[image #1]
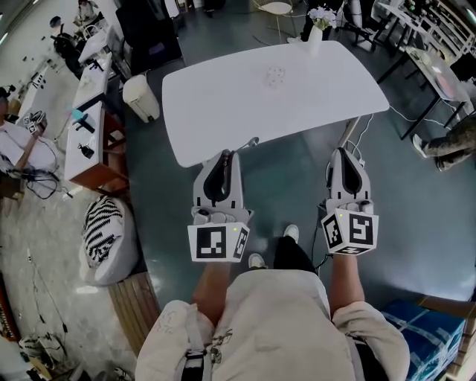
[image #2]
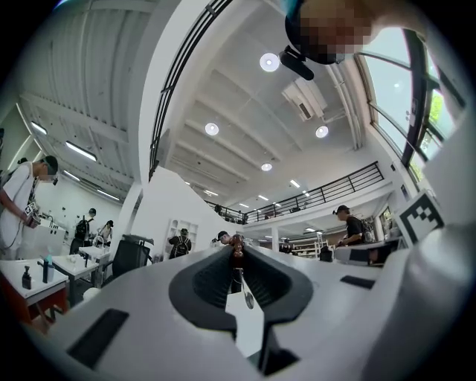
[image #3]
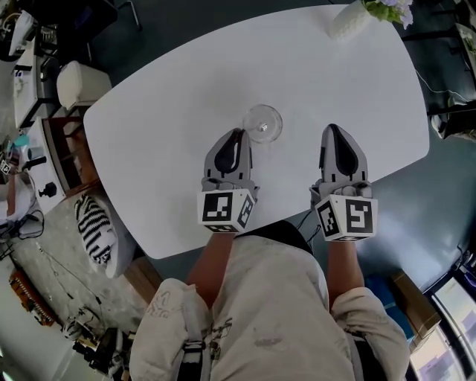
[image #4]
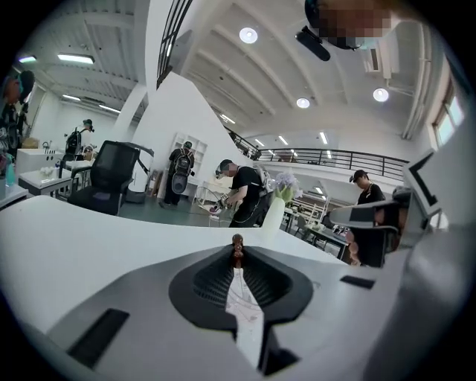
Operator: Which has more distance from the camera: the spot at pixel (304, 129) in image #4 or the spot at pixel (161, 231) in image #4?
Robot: The spot at pixel (304, 129) in image #4
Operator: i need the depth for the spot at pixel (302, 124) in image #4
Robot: About 17.7 ft
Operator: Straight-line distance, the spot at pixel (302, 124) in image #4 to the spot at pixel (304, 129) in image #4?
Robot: About 0.9 ft
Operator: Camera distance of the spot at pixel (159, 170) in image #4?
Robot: About 8.8 ft
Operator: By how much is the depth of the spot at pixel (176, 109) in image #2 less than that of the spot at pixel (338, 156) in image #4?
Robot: 2.9 ft
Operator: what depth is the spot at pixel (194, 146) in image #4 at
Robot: About 11.0 ft
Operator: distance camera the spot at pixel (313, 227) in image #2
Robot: About 21.3 ft
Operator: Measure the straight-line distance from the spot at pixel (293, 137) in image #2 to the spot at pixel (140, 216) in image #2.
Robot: About 24.8 ft
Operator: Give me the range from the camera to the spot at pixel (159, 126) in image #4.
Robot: About 8.7 ft
